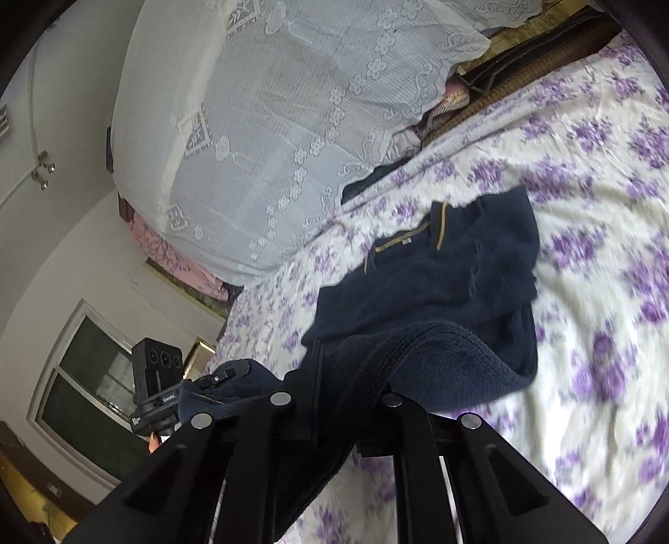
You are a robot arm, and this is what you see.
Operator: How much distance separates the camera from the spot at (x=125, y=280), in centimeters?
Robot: roughly 148 centimeters
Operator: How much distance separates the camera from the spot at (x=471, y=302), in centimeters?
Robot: roughly 20 centimeters
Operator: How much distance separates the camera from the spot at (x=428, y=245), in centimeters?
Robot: roughly 30 centimeters
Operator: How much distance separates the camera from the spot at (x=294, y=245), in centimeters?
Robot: roughly 94 centimeters
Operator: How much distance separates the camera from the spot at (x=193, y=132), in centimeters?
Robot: roughly 66 centimeters
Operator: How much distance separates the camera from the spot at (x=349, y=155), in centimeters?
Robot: roughly 62 centimeters
